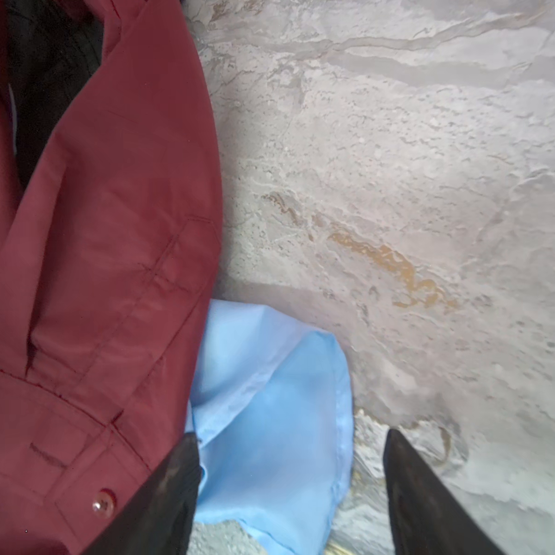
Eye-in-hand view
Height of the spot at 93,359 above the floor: 2 inches
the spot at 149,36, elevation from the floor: 3 inches
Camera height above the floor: 6 inches
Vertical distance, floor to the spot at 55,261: 3 inches
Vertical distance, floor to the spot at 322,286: 0 inches
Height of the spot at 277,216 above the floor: 0 inches
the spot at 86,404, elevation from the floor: 2 inches
